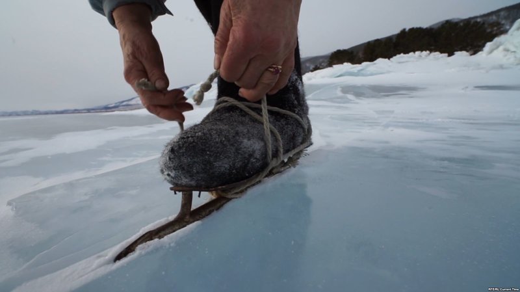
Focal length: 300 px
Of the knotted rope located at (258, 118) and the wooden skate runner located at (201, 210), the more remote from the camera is the knotted rope.
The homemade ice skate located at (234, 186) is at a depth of 0.432 m.
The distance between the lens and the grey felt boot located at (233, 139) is 0.444 m.
